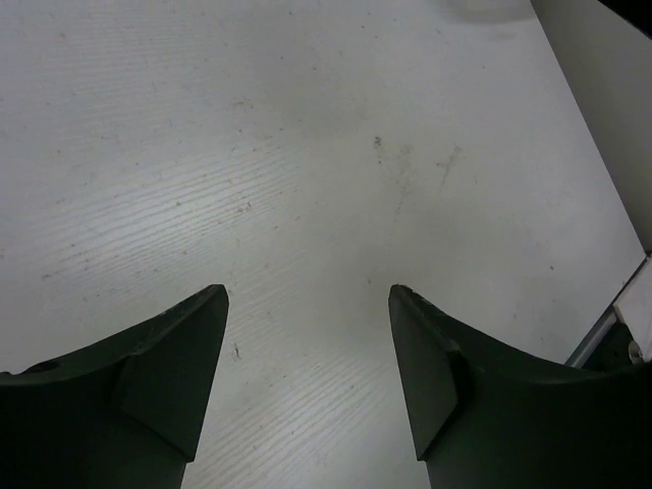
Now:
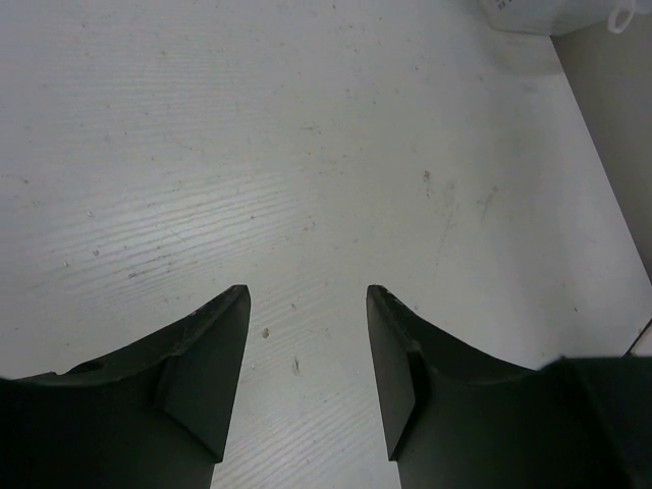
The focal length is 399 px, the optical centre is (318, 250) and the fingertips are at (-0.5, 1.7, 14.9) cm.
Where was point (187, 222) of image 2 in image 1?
[104, 216]
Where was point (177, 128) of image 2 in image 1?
[85, 117]
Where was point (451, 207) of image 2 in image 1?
[407, 173]
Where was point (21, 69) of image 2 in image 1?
out of view
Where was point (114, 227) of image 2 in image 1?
[20, 228]
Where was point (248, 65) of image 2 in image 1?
[163, 41]
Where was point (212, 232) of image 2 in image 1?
[133, 224]
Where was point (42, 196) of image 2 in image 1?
out of view
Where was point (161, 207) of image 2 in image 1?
[72, 202]
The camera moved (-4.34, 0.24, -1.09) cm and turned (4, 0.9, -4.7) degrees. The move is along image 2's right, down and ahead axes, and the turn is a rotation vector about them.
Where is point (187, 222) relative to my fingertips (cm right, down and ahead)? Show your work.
Same point in image 1: (104, 216)
Lens distortion: small
Corrected for the turn = (104, 216) rotated by (-4, -0.9, 4.7) degrees = (99, 226)
Shift in x = 99 − 187 = -88 px
Pixels from centre = 99 − 318 = -219 px
Depth = (focal length × move right − pixels from centre × move ahead) ÷ shift = (399 × (-4.34) − (-219) × (-1.09)) ÷ (-88) = (-1731.66 − 238.71) ÷ (-88) = -1970.37 ÷ (-88) = 22.4 cm
Right of the camera = (x − centre x) × depth ÷ focal length = (187 − 318) × 22.4 ÷ 399 = -7.4 cm
Down from the camera = (y − centre y) × depth ÷ focal length = (222 − 250) × 22.4 ÷ 399 = -1.6 cm
Offset = (right, down, depth) − fingertips = (-7.4, -1.6, 22.4) − (-0.5, 1.7, 14.9) = (-6.9, -3.3, 7.5) cm
Between the fingers? no
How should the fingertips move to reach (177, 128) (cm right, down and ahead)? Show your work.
Same point in image 1: (85, 117)
Lens distortion: small
Corrected for the turn = (85, 117) rotated by (-4, -0.9, 4.7) degrees = (92, 128)
Shift in x = 92 − 177 = -85 px
Pixels from centre = 92 − 318 = -226 px
Depth = (focal length × move right − pixels from centre × move ahead) ÷ shift = (399 × (-4.34) − (-226) × (-1.09)) ÷ (-85) = (-1731.66 − 246.34) ÷ (-85) = -1978 ÷ (-85) = 23.3 cm
Right of the camera = (x − centre x) × depth ÷ focal length = (177 − 318) × 23.3 ÷ 399 = -8.2 cm
Down from the camera = (y − centre y) × depth ÷ focal length = (128 − 250) × 23.3 ÷ 399 = -7.1 cm
Offset = (right, down, depth) − fingertips = (-8.2, -7.1, 23.3) − (-0.5, 1.7, 14.9) = (-7.7, -8.8, 8.4) cm
Between the fingers? no
